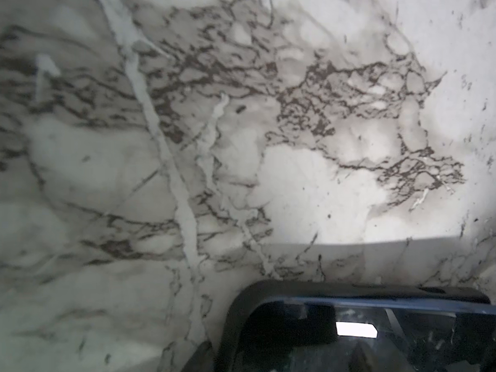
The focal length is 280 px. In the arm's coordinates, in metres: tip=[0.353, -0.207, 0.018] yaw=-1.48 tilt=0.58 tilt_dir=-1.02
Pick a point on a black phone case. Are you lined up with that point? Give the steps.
Black phone case: pixel (238, 310)
Spot straight below the gripper: (279, 361)
Error right in the picture ≈ -0.010 m
Error up in the picture ≈ 0.016 m
Picture right, in the arm's axes = (cos(yaw), sin(yaw)) = (cos(-1.48), sin(-1.48)) = (0.091, -0.996)
Picture up, in the arm's axes = (-sin(yaw), cos(yaw)) = (0.996, 0.091)
Move = error right × picture right + error up × picture up = -0.010 × (0.091, -0.996) + 0.016 × (0.996, 0.091) = (0.015, 0.011) m
Target = tip + move = (0.353, -0.207) + (0.015, 0.011) = (0.368, -0.196) m
Distance to move = √(0.015² + 0.011²) = 0.019 m
Lined up (within 0.02 m)? 0.019 < 0.02, so yes
